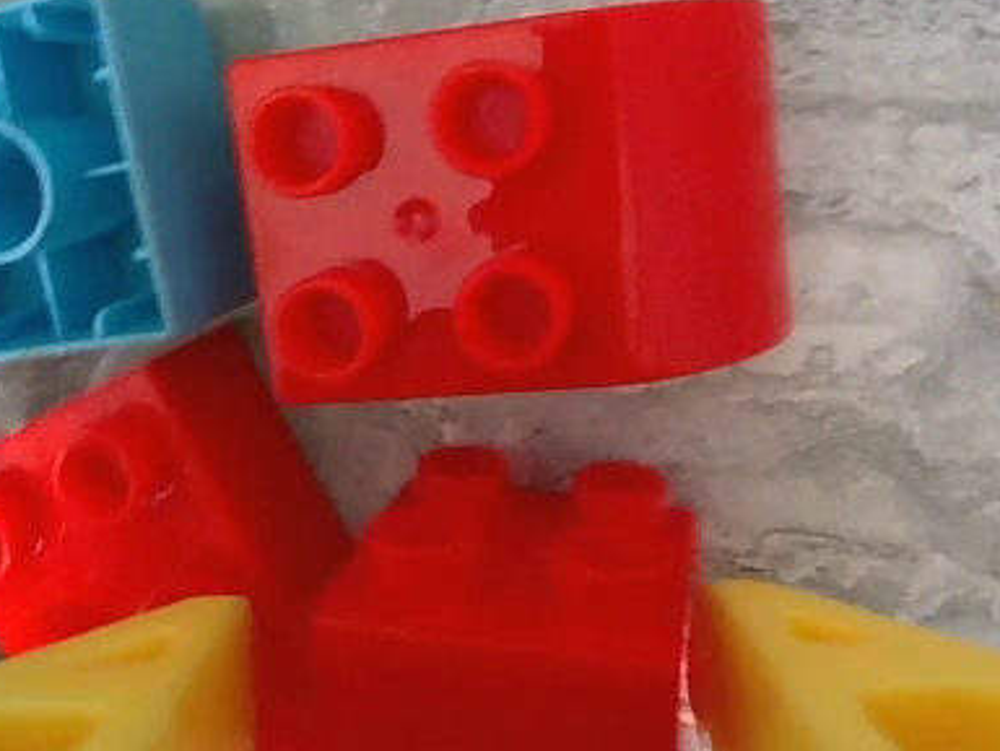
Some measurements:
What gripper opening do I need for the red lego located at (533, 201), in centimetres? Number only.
3.1
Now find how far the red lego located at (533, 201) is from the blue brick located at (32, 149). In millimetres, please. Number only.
45
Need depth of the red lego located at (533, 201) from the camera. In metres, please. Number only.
0.085
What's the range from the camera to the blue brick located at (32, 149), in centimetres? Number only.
9.0
